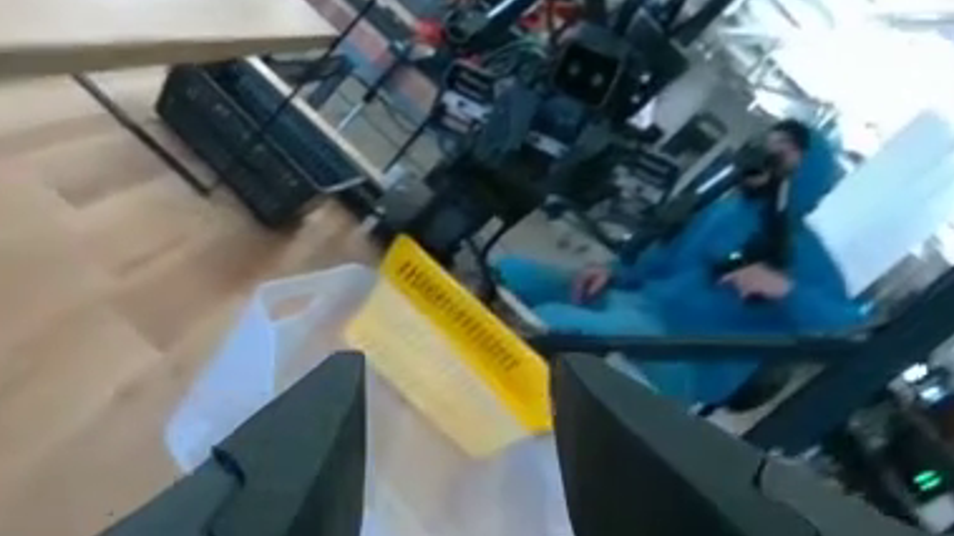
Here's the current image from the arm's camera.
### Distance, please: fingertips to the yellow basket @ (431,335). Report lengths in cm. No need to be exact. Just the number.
43

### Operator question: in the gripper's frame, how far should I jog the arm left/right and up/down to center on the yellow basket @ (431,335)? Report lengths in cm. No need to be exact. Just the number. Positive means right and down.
[1, 18]

